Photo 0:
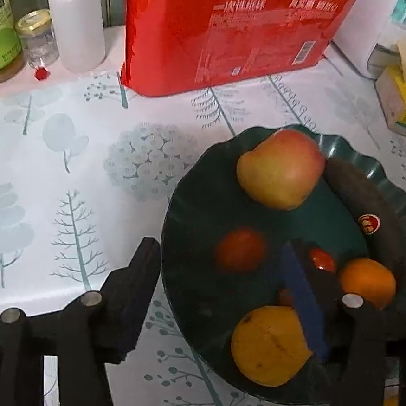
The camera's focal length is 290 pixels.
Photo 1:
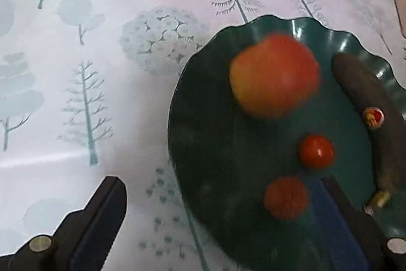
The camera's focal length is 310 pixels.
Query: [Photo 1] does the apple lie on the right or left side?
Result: right
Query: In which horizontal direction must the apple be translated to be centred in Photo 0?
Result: left
